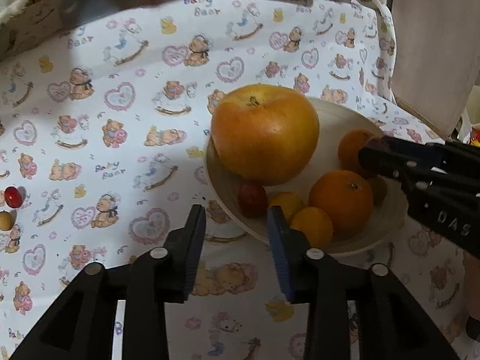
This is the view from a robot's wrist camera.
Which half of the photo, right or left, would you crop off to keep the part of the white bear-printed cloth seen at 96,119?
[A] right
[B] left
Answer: A
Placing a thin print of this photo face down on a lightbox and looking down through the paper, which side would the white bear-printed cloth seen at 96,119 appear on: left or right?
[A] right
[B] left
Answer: A
